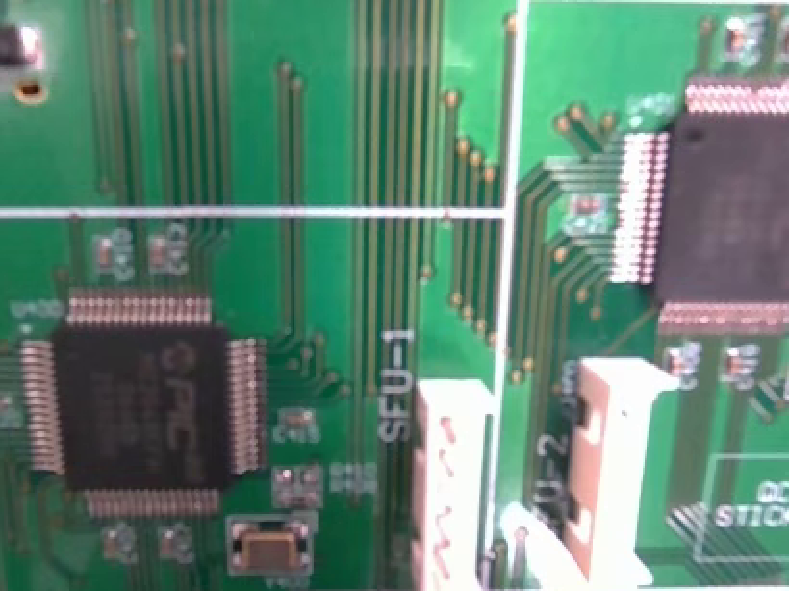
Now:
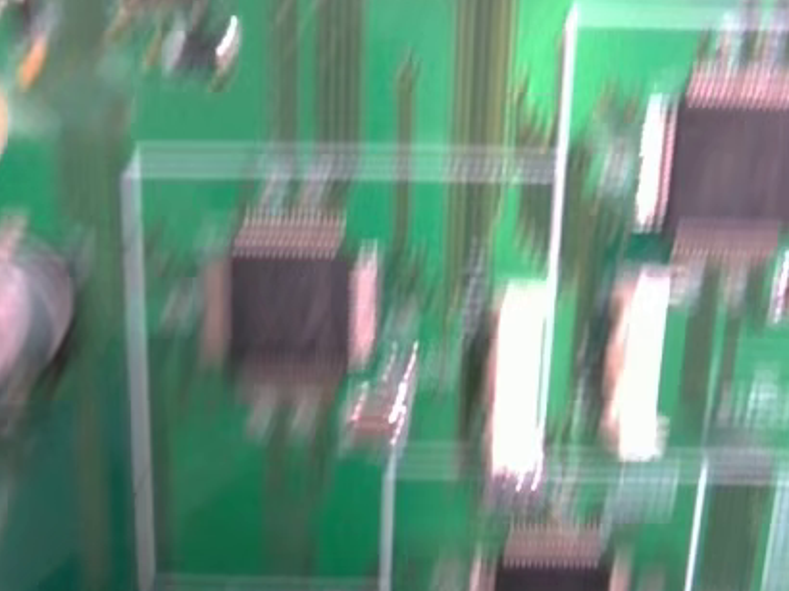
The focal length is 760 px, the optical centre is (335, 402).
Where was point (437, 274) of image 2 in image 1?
[344, 354]
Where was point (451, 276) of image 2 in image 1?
[362, 356]
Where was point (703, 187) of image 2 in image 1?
[703, 233]
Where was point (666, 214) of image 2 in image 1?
[653, 270]
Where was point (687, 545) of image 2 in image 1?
out of view
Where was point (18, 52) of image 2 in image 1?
out of view
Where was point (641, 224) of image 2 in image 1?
[619, 283]
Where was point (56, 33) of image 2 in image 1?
out of view
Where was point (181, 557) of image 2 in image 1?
out of view
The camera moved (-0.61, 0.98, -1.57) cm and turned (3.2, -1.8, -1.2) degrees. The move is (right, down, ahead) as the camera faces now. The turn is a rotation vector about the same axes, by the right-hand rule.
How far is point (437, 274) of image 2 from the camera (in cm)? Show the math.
Same point in image 1: (344, 354)
Lens distortion: small
With the camera's turn undone = (344, 354) rotated by (-3.2, 1.8, 1.2) degrees = (368, 397)
Shift in y = 397 - 274 = 123 px
Pixels from centre = 397 - 402 = -5 px
Depth = (focal length * move down - pixels from centre * move ahead) / shift = (760 * 0.98 - (-5) * (-1.57)) / 123 = (744.8 - 7.85) / 123 = 736.95 / 123 = 6.0 cm
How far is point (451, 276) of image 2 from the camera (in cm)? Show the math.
Same point in image 1: (362, 356)
Lens distortion: small
With the camera's turn undone = (362, 356) rotated by (-3.2, 1.8, 1.2) degrees = (386, 399)
Shift in y = 399 - 276 = 123 px
Pixels from centre = 399 - 402 = -3 px
Depth = (focal length * move down - pixels from centre * move ahead) / shift = (760 * 0.98 - (-3) * (-1.57)) / 123 = (744.8 - 4.71) / 123 = 740.09 / 123 = 6.0 cm
